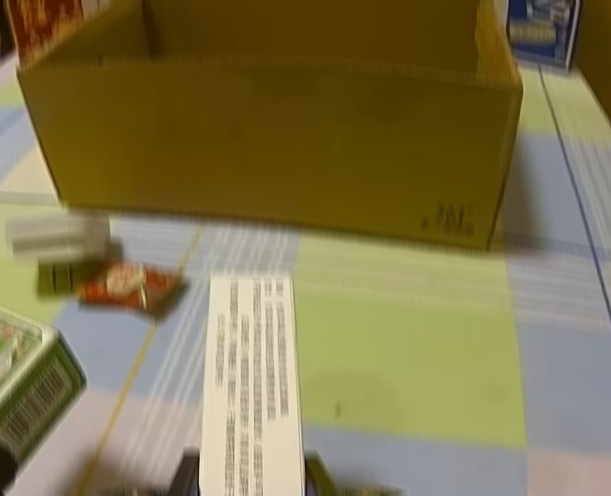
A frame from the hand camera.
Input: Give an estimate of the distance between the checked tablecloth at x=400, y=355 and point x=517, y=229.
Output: I'd say 15.6 centimetres.
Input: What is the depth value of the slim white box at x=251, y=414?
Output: Estimated at 12.6 centimetres.
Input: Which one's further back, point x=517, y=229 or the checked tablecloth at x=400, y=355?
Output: Point x=517, y=229 lies farther out.
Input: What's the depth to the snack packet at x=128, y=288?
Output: It's roughly 33.1 centimetres from the lens.
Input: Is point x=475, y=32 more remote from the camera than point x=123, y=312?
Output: yes
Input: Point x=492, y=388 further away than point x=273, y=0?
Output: no
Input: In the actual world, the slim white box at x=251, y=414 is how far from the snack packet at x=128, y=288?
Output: Roughly 22.8 centimetres.
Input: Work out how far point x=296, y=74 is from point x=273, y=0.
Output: Around 21.6 centimetres, point to point.
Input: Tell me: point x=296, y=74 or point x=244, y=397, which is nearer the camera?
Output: point x=244, y=397
